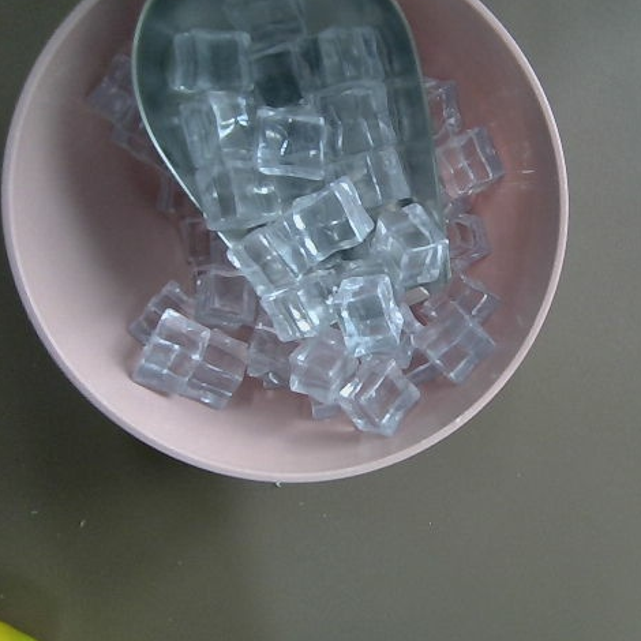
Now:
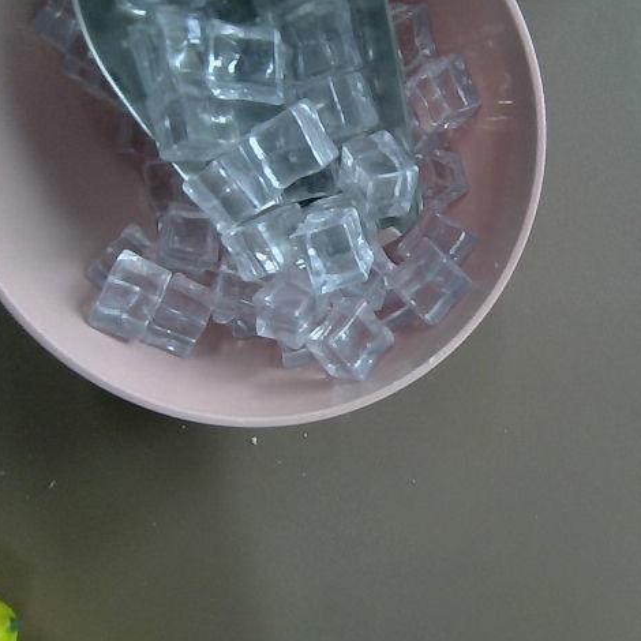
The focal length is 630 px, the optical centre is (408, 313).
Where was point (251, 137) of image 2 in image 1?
[295, 213]
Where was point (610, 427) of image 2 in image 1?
[620, 474]
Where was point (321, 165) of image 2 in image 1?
[359, 240]
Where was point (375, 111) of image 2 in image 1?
[408, 185]
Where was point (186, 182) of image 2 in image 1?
[230, 249]
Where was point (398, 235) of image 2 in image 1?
[425, 294]
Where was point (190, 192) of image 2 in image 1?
[233, 260]
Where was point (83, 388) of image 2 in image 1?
[116, 431]
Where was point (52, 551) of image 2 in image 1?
[80, 589]
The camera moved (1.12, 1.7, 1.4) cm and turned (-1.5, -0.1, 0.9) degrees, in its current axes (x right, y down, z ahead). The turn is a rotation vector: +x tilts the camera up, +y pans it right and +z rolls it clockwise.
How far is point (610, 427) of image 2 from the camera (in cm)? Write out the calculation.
In image 1: (620, 474)
Lens distortion: small
Without the rotation = (620, 474) rotated by (1.5, 0.1, -0.9) degrees = (622, 453)
Shift in y = 453 - 427 = 26 px
Pixels from centre = 453 - 313 = 140 px
Depth = (focal length · move down - pixels from centre · move ahead) / shift = (630 · 1.7 - 140 · 1.4) / 26 = (1071 - 196) / 26 = 875 / 26 = 33.7 cm
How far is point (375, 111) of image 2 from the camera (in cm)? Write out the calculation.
In image 1: (408, 185)
Lens distortion: small
Without the rotation = (408, 185) rotated by (1.5, 0.1, -0.9) degrees = (407, 168)
Shift in y = 168 - 111 = 57 px
Pixels from centre = 168 - 313 = -145 px
Depth = (focal length · move down - pixels from centre · move ahead) / shift = (630 · 1.7 - (-145) · 1.4) / 57 = (1071 - (-203)) / 57 = 1274 / 57 = 22.4 cm
